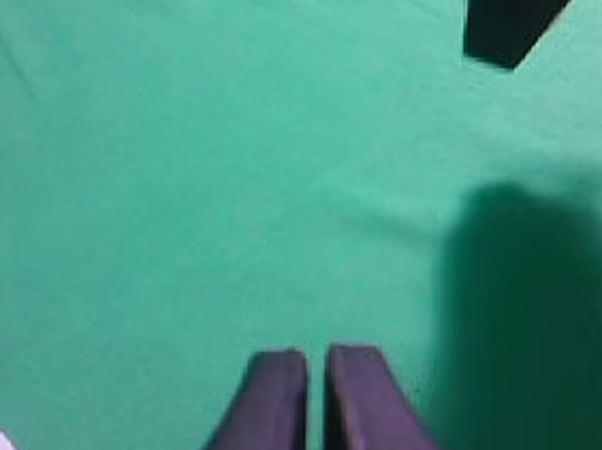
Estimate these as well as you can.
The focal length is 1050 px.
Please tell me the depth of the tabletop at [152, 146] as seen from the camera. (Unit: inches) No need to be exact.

The depth is 20 inches.

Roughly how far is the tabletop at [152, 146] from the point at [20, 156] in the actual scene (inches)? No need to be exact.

Around 3 inches.

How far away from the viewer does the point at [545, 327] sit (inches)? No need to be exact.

Approximately 15 inches.

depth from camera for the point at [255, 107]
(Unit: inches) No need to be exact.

Maybe 20 inches.

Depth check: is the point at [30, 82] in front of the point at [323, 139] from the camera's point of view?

no

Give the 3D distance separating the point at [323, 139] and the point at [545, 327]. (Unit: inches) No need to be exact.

The distance is about 6 inches.

